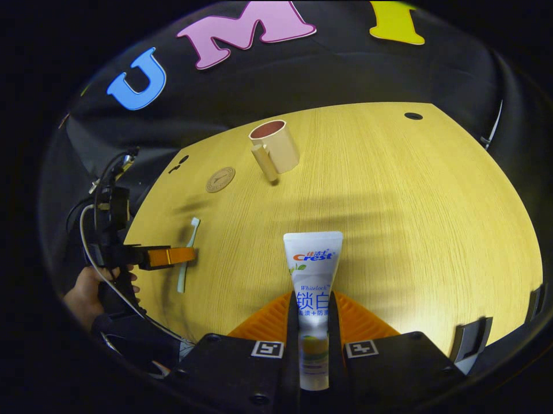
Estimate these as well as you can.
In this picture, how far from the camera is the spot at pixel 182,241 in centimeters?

38.1 centimeters

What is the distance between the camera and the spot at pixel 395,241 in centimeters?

20.8 centimeters

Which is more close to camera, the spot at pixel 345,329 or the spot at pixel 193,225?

the spot at pixel 345,329

